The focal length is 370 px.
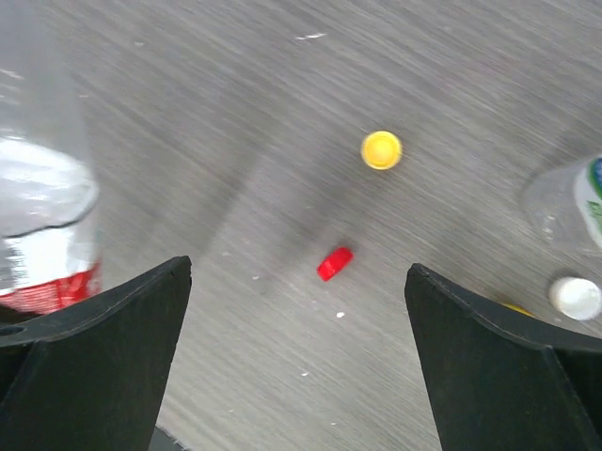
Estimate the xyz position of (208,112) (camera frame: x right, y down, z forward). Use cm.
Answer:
(-8.4, -10.1, 32.9)

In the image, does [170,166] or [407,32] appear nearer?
[407,32]

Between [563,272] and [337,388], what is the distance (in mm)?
208

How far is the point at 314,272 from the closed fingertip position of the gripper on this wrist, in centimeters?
17.1

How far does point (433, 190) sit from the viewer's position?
11.91 inches

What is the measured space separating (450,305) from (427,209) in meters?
0.213

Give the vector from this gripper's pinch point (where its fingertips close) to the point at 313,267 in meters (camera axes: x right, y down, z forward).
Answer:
(0.013, 0.018, 0.169)

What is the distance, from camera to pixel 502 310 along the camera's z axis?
93 millimetres

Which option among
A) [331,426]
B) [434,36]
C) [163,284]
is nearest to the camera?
[163,284]

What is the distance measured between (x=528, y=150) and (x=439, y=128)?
0.233ft

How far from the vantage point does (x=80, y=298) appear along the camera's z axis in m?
0.172

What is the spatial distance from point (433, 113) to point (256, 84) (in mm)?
153

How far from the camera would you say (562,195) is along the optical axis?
0.233 meters

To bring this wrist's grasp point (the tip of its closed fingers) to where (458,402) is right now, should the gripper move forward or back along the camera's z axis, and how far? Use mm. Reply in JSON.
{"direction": "back", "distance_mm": 52}

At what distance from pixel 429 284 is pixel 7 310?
0.563 feet

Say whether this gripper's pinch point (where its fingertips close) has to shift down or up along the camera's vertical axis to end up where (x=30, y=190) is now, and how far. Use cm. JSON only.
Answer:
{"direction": "up", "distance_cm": 3.0}

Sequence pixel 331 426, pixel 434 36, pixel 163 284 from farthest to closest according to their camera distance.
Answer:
pixel 331 426 > pixel 434 36 > pixel 163 284

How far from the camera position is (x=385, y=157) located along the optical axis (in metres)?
0.300

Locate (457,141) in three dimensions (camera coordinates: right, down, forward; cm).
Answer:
(12.6, -6.8, 29.9)

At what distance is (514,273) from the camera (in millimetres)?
295

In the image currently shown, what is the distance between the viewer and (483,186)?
29.7 centimetres

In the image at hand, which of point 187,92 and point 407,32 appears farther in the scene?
point 187,92

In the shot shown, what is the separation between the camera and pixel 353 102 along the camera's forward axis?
31.0 centimetres

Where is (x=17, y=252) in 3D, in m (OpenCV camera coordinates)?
(-0.106, 0.010, 0.135)

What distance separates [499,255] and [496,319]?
23.8 cm

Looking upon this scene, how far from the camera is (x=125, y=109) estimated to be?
341mm
